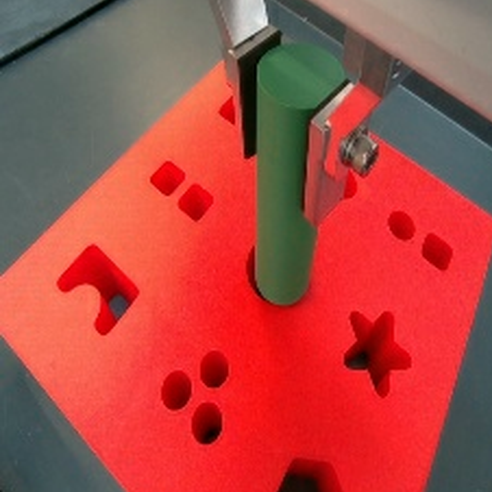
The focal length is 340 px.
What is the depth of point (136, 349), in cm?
17.7
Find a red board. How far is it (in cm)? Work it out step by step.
Pixel: (203, 395)
Endpoints: (50, 228), (446, 410)
Apparent span = √((446 - 50)² + (410 - 228)²) = 436 px
Real span ≈ 23.8 cm
Depth = focal length × real span / apparent span = 340 × 23.8 / 436 = 18.6 cm
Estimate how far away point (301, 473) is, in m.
0.177
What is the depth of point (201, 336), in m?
0.182
